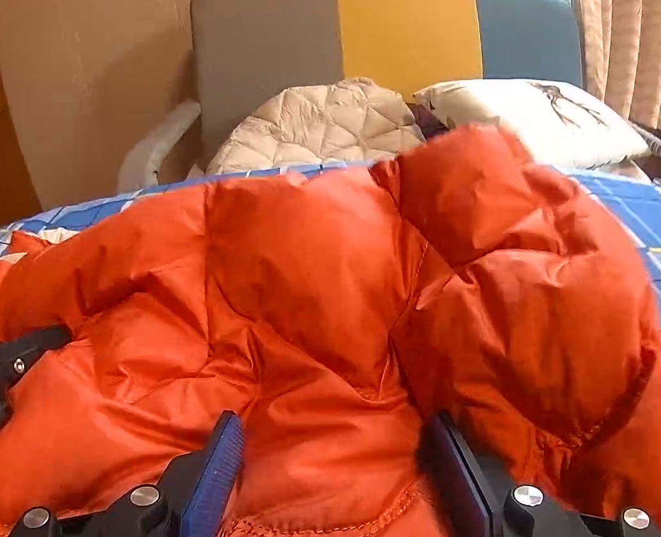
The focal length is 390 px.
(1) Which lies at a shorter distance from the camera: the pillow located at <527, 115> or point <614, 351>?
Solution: point <614, 351>
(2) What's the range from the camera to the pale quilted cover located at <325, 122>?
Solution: 78.4 cm
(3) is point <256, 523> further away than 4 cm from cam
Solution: yes
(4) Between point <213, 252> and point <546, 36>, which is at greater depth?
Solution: point <546, 36>
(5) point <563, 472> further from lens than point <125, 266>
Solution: no
